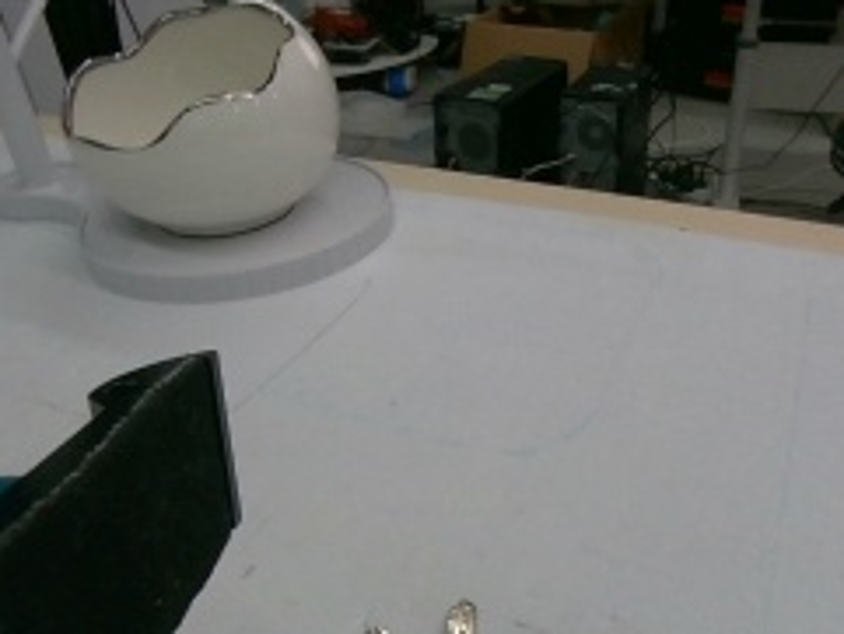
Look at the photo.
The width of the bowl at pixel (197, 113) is 128 mm.
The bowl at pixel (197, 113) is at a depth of 333 mm.
